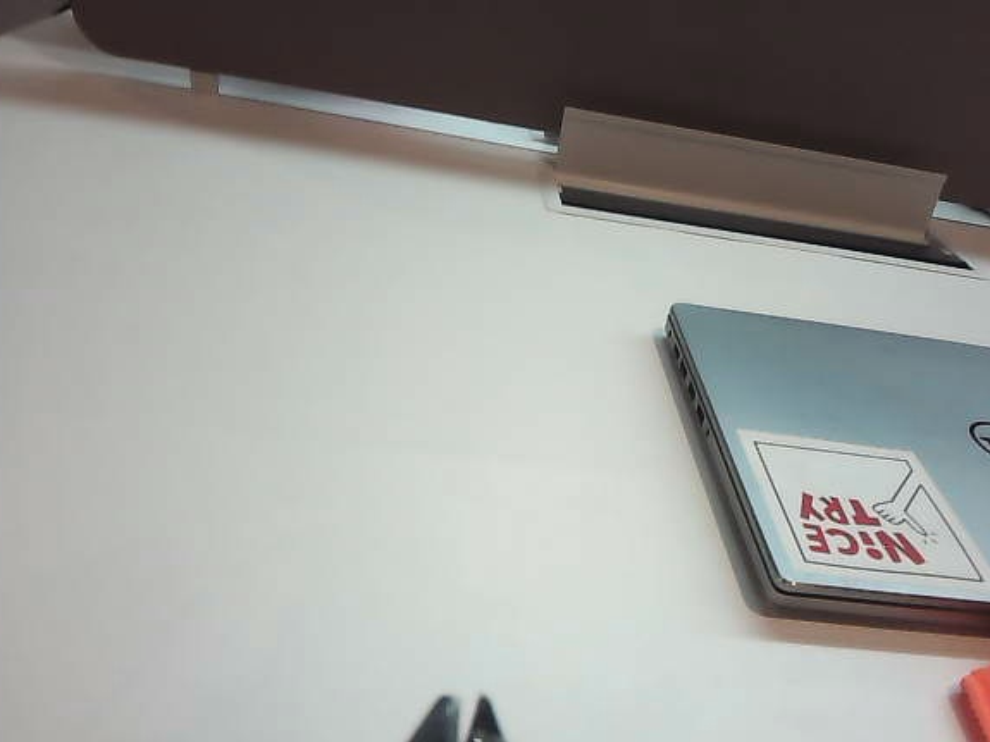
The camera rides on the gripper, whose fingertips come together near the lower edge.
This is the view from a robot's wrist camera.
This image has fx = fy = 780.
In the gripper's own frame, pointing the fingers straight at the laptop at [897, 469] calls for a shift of 17.9 cm right and 12.7 cm down.
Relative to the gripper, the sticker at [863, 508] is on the right.
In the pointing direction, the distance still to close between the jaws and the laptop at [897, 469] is 25.6 cm.
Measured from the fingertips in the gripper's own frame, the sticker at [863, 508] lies 15.0 cm right, 12.4 cm down and 22.0 cm forward.
